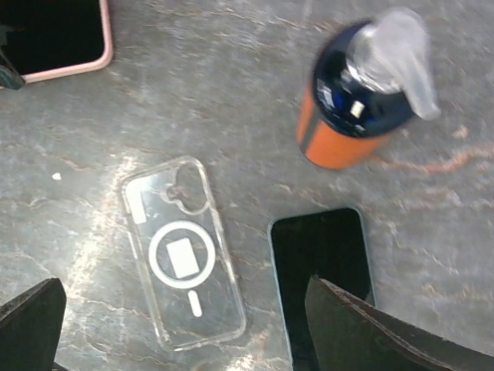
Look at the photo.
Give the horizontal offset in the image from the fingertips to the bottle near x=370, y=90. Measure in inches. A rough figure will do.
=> right: 3 inches
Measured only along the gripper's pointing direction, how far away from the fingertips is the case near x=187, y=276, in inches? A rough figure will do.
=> approx. 5 inches
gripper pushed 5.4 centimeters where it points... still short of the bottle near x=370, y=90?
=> yep
